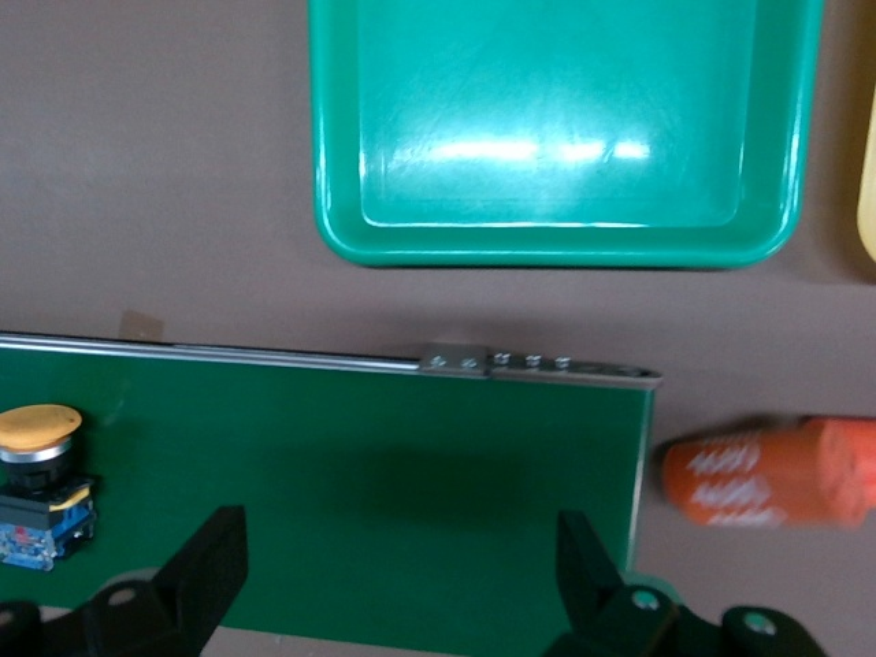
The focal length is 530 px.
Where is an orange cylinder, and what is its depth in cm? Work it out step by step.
Location: (767, 472)
Edge pixels: (767, 429), (767, 526)
Span in pixels = 526 − 429 = 97 px
True span ≈ 5.2 cm
Distance from the camera = focal length × true span / span in pixels = 530 × 5.2 / 97 = 28.4 cm
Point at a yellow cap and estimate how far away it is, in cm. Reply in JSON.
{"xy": [39, 427], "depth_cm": 25.2}
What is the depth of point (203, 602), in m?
0.122
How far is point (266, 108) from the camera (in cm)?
30.9
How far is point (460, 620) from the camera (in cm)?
26.7
